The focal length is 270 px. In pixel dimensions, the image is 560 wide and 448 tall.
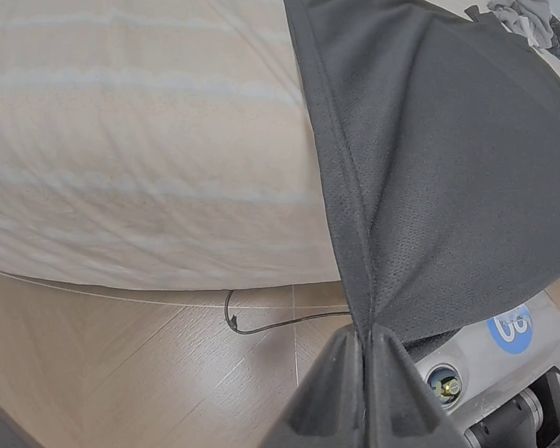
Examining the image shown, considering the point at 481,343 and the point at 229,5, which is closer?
the point at 229,5

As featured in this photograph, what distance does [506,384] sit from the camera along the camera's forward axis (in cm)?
24.7

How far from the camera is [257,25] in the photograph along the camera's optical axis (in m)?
0.206

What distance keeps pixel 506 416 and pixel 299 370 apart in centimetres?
36.6

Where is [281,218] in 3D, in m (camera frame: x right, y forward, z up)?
(0.001, 0.214, 0.004)

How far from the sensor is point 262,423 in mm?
443

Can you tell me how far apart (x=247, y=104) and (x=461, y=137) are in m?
0.175

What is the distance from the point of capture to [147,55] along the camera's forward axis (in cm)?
17.3

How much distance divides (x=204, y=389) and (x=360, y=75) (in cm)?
53.3

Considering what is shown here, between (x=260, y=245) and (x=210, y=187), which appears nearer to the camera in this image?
(x=210, y=187)

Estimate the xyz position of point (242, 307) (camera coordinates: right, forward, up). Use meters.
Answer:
(-0.076, 0.525, -0.158)

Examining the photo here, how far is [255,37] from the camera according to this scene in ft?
0.642

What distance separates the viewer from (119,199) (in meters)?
0.196

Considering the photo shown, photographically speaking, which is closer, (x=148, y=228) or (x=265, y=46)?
(x=265, y=46)

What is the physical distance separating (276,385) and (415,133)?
0.482 meters

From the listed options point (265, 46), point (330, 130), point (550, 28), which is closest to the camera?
point (330, 130)

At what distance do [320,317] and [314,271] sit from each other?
0.811 ft

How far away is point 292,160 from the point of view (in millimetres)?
177

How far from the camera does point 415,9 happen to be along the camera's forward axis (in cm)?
27.0

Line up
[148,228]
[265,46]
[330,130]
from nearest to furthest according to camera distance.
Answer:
[330,130] → [265,46] → [148,228]

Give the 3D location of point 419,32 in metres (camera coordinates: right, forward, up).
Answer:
(0.151, 0.238, 0.226)

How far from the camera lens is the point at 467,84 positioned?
21.8cm

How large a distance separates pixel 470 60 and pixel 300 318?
20.54 inches
